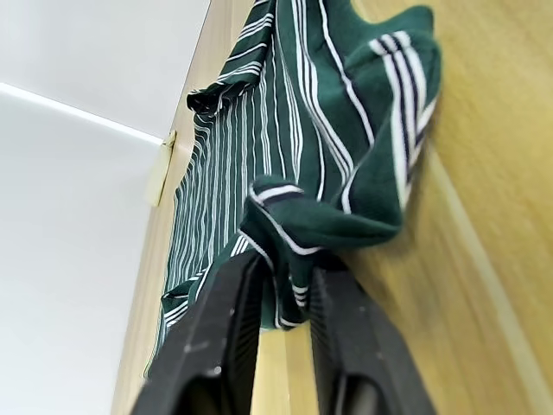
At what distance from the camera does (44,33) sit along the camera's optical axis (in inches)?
25.64

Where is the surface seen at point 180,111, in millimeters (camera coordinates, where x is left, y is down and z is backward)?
(268, -301, -700)

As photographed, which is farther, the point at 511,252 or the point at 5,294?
the point at 5,294

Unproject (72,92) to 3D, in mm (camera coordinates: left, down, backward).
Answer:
(625, -395, -781)

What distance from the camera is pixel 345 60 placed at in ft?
0.334

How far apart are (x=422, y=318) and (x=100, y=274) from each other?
781mm

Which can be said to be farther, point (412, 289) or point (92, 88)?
point (92, 88)

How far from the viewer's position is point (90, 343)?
59.5cm

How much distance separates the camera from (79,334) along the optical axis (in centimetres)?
59.1

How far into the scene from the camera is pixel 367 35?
97mm

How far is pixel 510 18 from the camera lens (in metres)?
0.073

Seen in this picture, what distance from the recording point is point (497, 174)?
0.070 meters

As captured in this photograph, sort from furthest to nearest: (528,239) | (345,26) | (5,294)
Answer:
(5,294), (345,26), (528,239)

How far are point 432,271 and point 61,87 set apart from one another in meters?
1.060

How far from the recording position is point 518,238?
6.3 cm

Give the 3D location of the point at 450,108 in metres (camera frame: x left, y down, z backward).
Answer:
(-0.052, -0.035, -0.080)

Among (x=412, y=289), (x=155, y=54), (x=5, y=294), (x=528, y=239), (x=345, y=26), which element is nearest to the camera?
(x=528, y=239)

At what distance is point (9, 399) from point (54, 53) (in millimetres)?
828

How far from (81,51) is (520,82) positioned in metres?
0.972

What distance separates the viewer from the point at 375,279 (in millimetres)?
86

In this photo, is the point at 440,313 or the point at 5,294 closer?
the point at 440,313

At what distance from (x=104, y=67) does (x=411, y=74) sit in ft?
3.099

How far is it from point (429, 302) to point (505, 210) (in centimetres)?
3.2
